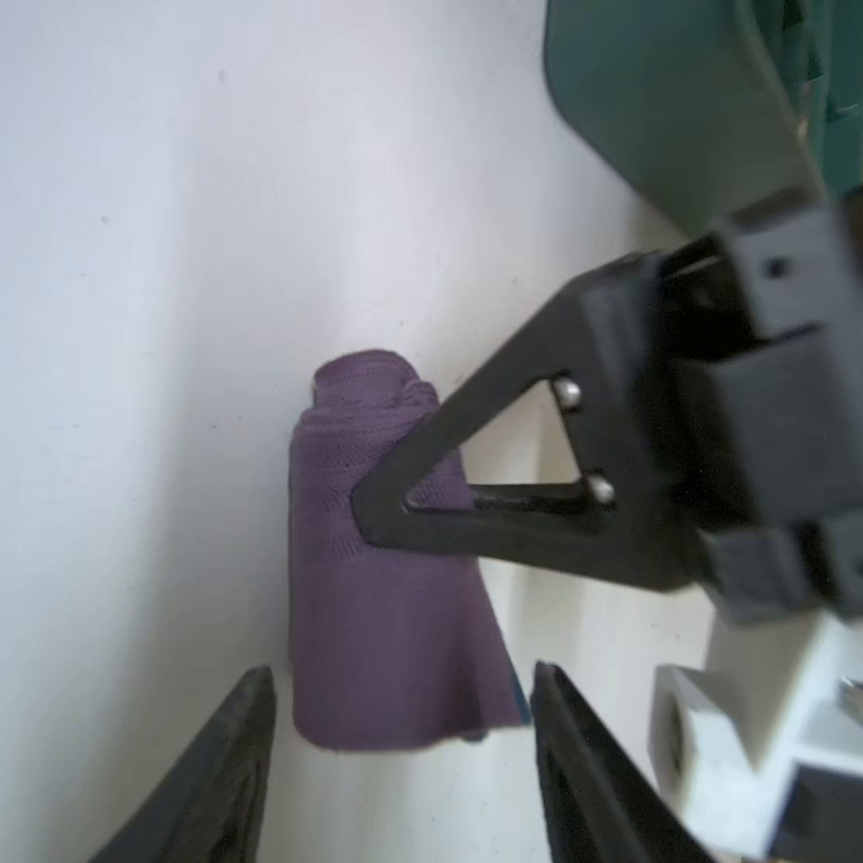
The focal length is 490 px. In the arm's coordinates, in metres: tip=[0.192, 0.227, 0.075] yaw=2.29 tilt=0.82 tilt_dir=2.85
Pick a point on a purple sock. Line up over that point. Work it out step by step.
Purple sock: pixel (369, 597)
Spot straight below the gripper: (239, 588)
Gap right in the image: about 0.019 m
Gap up in the image: about 0.003 m
Image right, in the arm's axes = (cos(yaw), sin(yaw)) = (cos(2.29), sin(2.29)) = (-0.659, 0.752)
Image up, in the arm's axes = (-sin(yaw), cos(yaw)) = (-0.752, -0.659)
Move = gap right * image right + gap up * image up = 0.019 * (-0.659, 0.752) + 0.003 * (-0.752, -0.659) = (-0.015, 0.012) m
New position = tip + move = (0.192, 0.227) + (-0.015, 0.012) = (0.177, 0.239) m
Length of the move = sqrt((-0.015)^2 + 0.012^2) = 0.019 m
Already lined up (within 0.02 m)? 0.019 < 0.02, so yes
